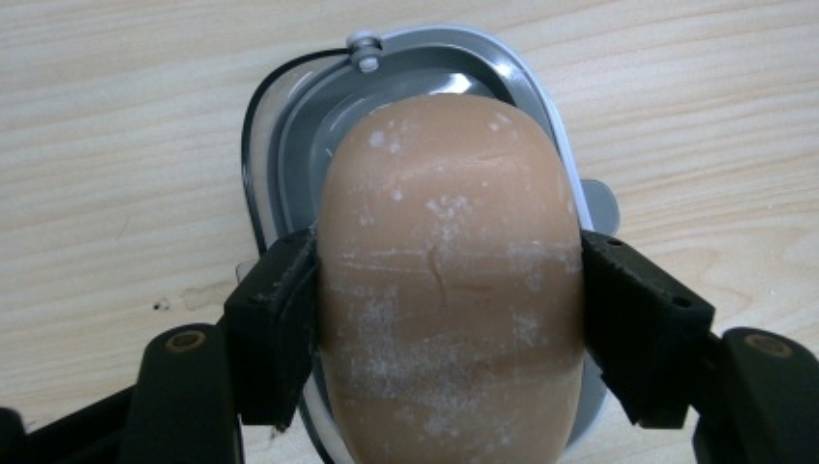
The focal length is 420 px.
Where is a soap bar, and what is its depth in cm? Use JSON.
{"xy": [451, 271], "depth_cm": 7.7}
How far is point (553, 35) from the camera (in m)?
0.171
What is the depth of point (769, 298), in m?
0.169
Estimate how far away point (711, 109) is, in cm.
17.2
